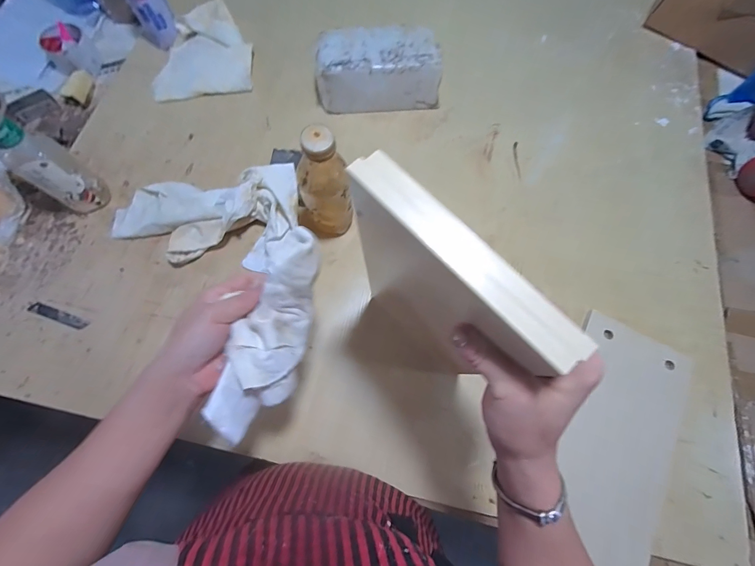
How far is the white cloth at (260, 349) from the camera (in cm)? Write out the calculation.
Endpoints: (308, 231), (232, 446)
Real size ≈ 22.1 cm
Apparent size = √((308 - 232)² + (446 - 231)²) = 228 px
Focal length ≈ 330 px
Distance = focal length × real size / apparent size = 330 × 22.1 / 228 = 32.0 cm
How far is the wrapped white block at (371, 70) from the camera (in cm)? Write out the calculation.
Endpoints: (315, 70), (442, 70)
Real size ≈ 23.7 cm
Apparent size = 442 - 315 = 127 px
Distance = focal length × real size / apparent size = 330 × 23.7 / 127 = 61.6 cm
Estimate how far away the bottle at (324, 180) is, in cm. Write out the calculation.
Endpoints: (322, 124), (326, 238)
Real size ≈ 16.2 cm
Apparent size = √((326 - 322)² + (238 - 124)²) = 114 px
Distance = focal length × real size / apparent size = 330 × 16.2 / 114 = 46.9 cm
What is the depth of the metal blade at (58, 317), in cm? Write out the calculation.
Endpoints: (30, 304), (87, 326)
Real size ≈ 9.3 cm
Apparent size = √((87 - 30)² + (326 - 304)²) = 61 px
Distance = focal length × real size / apparent size = 330 × 9.3 / 61 = 50.3 cm
